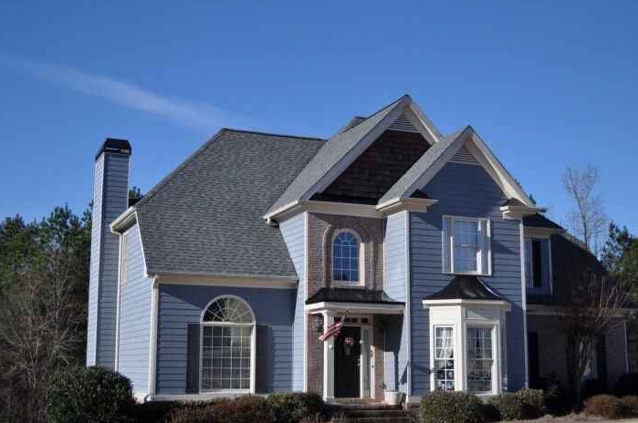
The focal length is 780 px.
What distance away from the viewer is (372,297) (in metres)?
23.7

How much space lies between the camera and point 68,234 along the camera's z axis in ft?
148

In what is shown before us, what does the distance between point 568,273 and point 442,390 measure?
956 cm

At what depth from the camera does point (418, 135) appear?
2602 cm

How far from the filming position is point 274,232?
2552cm

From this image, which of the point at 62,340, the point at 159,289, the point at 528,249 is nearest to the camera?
the point at 159,289

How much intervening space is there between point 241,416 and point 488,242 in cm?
977

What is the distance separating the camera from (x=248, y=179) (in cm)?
2726

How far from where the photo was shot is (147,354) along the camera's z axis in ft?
74.9

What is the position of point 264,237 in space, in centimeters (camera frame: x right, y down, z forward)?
(-176, 84, 2513)

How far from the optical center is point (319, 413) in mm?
20867

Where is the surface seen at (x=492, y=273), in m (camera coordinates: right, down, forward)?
(5.38, 1.94, 24.21)

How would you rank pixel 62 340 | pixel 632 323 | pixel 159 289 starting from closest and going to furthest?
1. pixel 159 289
2. pixel 62 340
3. pixel 632 323

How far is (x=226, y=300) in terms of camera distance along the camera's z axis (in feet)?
76.4

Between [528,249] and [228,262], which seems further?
[528,249]

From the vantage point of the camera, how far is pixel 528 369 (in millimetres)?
24096

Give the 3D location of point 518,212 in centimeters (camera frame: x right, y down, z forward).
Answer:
(630, 4, 2465)

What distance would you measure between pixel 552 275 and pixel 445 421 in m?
10.0

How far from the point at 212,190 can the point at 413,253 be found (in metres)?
7.19

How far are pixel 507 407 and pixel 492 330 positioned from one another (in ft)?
7.67

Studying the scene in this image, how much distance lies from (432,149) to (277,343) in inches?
312

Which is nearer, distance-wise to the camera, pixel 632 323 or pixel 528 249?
pixel 528 249
